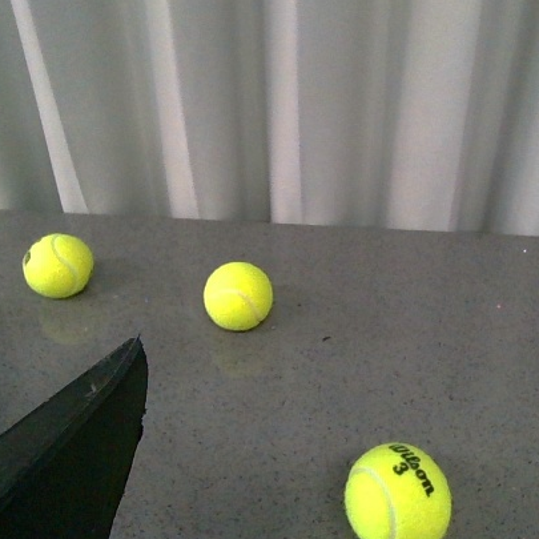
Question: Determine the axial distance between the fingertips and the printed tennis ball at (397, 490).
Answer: Roughly 4.6 inches.

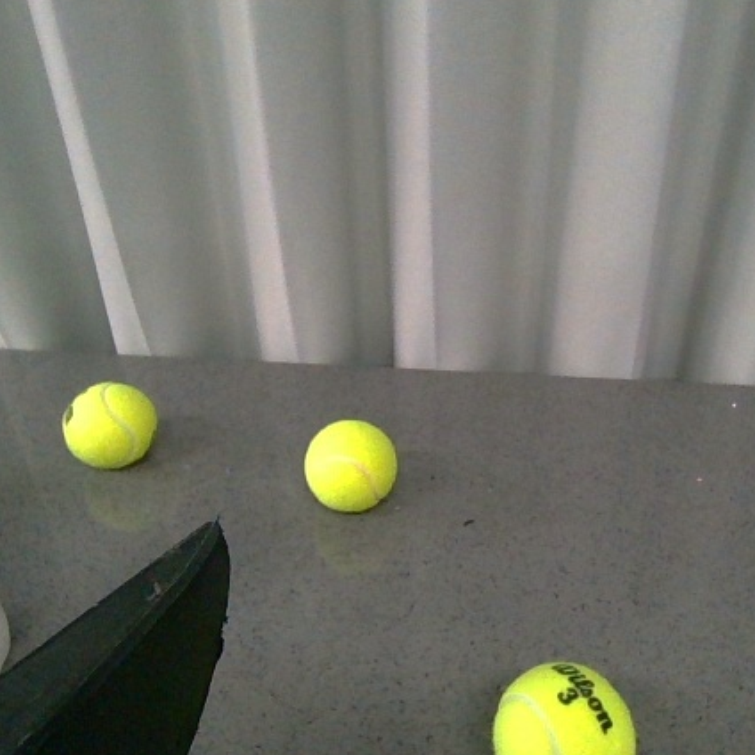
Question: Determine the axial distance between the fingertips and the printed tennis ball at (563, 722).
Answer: Roughly 4.6 inches.

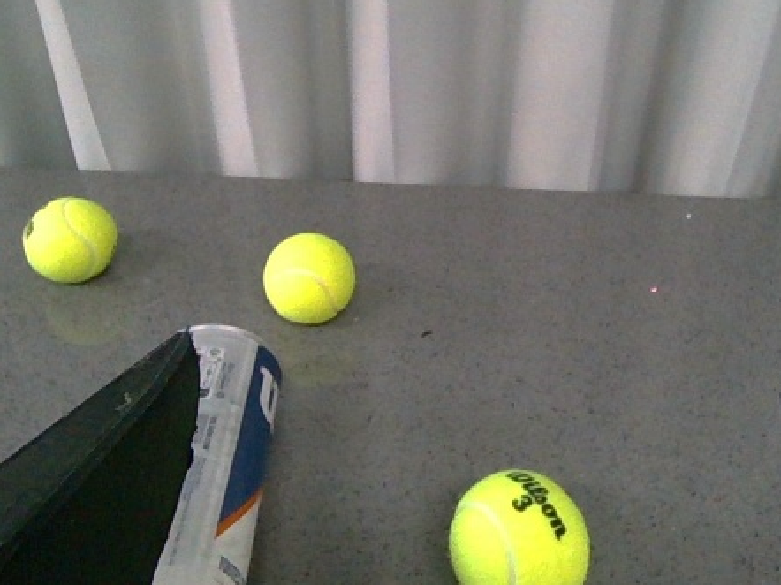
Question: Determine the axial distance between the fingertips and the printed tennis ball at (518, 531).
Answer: Roughly 4.7 inches.

